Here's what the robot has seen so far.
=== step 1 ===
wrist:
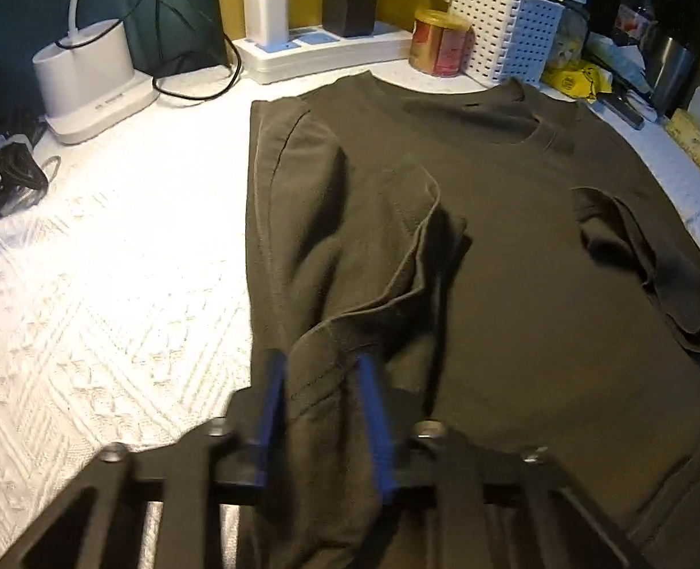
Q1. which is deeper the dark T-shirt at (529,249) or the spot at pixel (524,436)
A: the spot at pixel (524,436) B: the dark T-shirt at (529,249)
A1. B

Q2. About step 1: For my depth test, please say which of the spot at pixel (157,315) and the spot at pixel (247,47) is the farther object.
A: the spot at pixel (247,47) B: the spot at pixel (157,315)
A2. A

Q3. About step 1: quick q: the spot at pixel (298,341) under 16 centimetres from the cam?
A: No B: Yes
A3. B

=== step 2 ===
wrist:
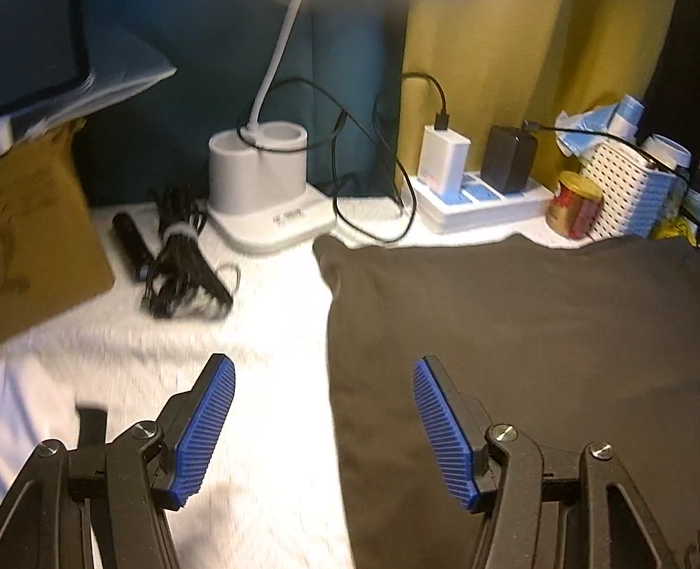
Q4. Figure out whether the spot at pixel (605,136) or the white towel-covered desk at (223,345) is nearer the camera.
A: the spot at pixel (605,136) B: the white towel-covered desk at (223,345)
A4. B

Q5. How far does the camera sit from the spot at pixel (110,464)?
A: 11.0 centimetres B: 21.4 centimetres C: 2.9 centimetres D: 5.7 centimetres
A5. D

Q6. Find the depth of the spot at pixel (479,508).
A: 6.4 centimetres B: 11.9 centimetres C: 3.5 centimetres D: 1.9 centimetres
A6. A

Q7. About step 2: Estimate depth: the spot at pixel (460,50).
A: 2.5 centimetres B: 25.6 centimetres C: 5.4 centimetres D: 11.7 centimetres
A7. B

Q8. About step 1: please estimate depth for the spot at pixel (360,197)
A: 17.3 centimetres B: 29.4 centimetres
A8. A

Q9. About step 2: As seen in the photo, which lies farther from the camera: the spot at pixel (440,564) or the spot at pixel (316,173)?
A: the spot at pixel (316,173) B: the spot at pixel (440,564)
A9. A

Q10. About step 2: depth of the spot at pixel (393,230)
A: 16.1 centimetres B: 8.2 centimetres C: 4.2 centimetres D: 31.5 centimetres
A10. D

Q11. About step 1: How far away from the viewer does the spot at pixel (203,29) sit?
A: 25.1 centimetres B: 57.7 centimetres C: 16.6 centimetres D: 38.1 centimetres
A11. A

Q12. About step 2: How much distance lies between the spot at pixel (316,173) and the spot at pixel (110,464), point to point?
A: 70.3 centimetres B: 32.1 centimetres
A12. B

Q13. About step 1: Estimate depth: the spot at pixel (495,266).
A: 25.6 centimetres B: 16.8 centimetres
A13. B

